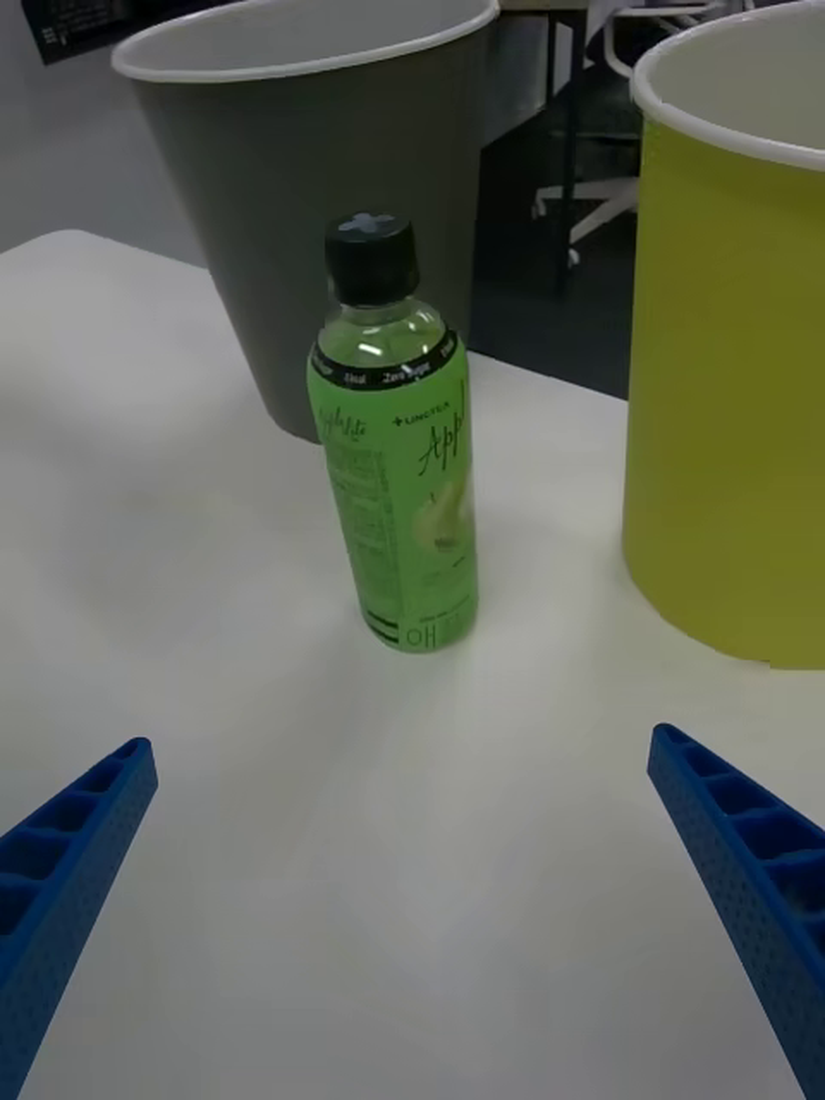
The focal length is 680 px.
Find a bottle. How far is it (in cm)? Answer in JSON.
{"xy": [401, 501], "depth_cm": 27.0}
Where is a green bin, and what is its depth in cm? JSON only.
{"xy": [731, 363], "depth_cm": 23.3}
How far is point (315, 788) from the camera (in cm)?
30.7
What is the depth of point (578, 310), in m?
2.002
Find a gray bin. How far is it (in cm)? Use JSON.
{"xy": [310, 208], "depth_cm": 34.7}
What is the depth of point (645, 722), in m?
0.312
